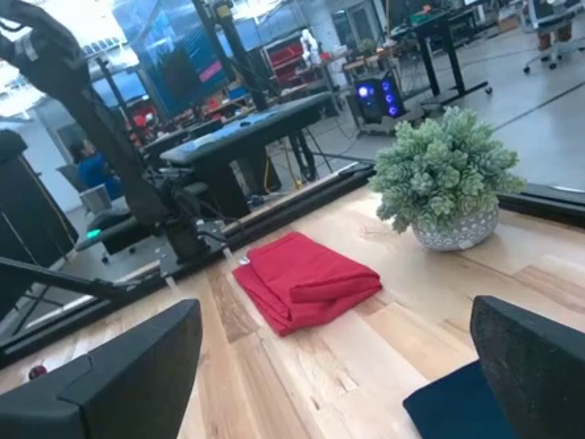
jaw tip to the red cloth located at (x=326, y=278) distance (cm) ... 39.8
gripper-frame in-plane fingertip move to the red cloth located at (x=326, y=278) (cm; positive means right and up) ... [+2.4, -16.6]
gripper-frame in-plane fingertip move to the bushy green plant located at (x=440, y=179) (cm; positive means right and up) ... [+12.4, -3.3]
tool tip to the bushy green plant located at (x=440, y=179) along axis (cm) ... 30.0
